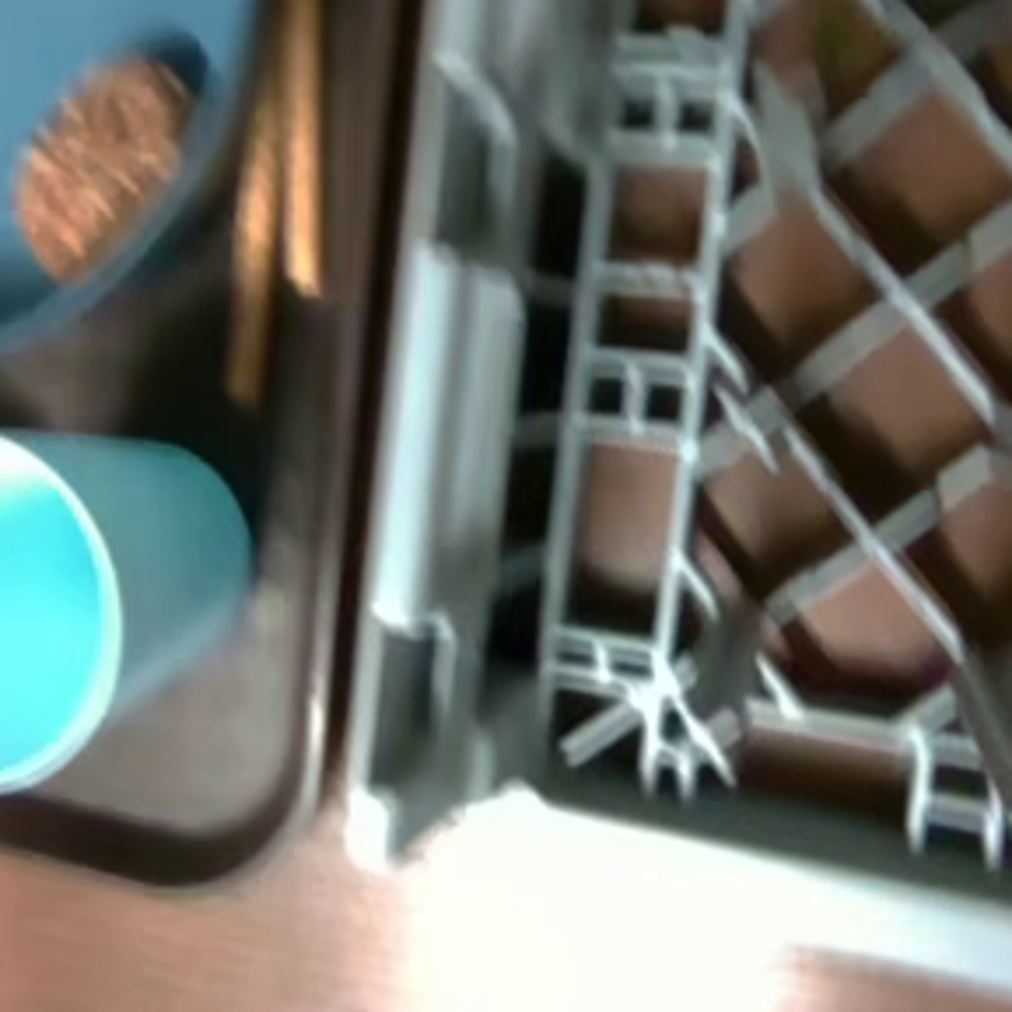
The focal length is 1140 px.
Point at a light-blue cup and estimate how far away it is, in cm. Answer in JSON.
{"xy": [33, 583], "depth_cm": 30.1}
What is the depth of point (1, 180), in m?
0.334
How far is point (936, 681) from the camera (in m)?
0.258
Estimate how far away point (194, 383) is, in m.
0.317
